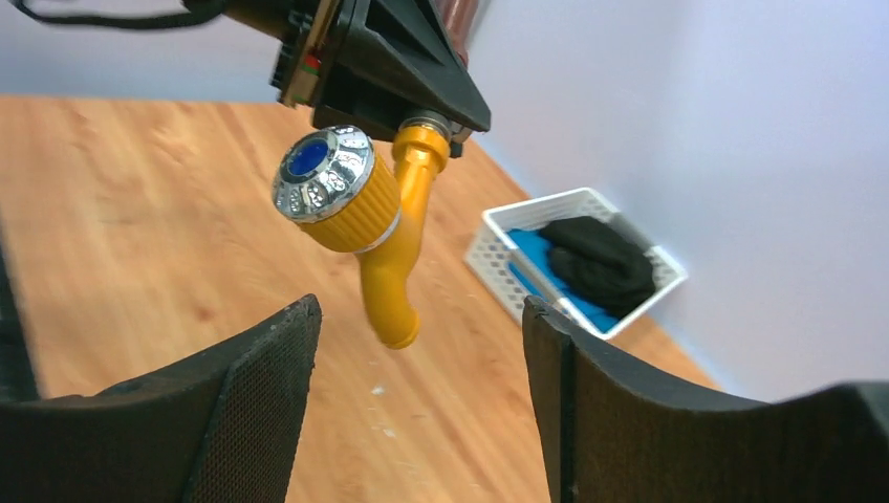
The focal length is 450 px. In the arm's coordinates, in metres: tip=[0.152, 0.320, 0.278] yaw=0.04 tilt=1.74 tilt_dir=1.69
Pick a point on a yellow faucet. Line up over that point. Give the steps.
Yellow faucet: at (393, 241)
Going straight down, the gripper lands: below the picture
Offset right in the picture ~ -0.012 m
Offset up in the picture ~ 0.031 m
Picture right, in the arm's axes = (cos(yaw), sin(yaw)) = (cos(0.04), sin(0.04)) = (0.999, 0.040)
Picture up, in the arm's axes = (-sin(yaw), cos(yaw)) = (-0.040, 0.999)
Move = offset right * picture right + offset up * picture up = -0.012 * (0.999, 0.040) + 0.031 * (-0.040, 0.999) = (-0.013, 0.030) m
Target = tip + move = (0.152, 0.320) + (-0.013, 0.030) = (0.139, 0.350) m
Distance to move = sqrt((-0.013)**2 + 0.030**2) = 0.033 m
Lined up to begin with (within 0.02 m)? 0.033 >= 0.02, so no
